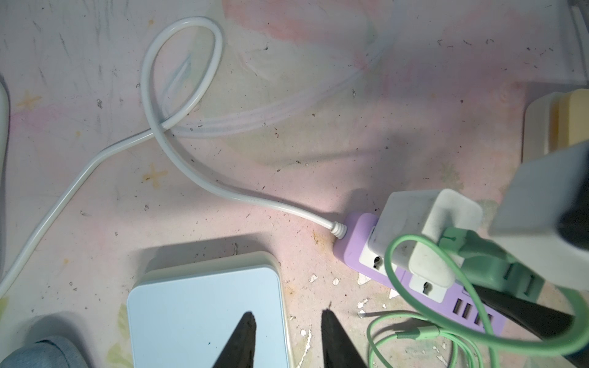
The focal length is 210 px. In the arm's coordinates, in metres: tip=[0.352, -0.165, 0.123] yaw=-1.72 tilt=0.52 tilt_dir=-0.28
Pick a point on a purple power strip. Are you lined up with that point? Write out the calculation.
Purple power strip: pixel (457, 308)
Where the gripper would land: (279, 256)
Offset right in the image ≈ 0.162 m
Offset up in the image ≈ -0.041 m
Image right, in the arm's axes = (cos(yaw), sin(yaw)) = (cos(-1.72), sin(-1.72)) = (-0.149, -0.989)
Image up, in the arm's axes = (-sin(yaw), cos(yaw)) = (0.989, -0.149)
Move = offset right × image right + offset up × image up = 0.162 × (-0.149, -0.989) + (-0.041) × (0.989, -0.149) = (-0.065, -0.154) m
New position = tip + move = (0.352, -0.165) + (-0.065, -0.154) = (0.287, -0.319) m
Length of the move = √((-0.065)² + (-0.154)²) = 0.167 m
Lined up (within 0.02 m)? 0.167 ≥ 0.02, so no
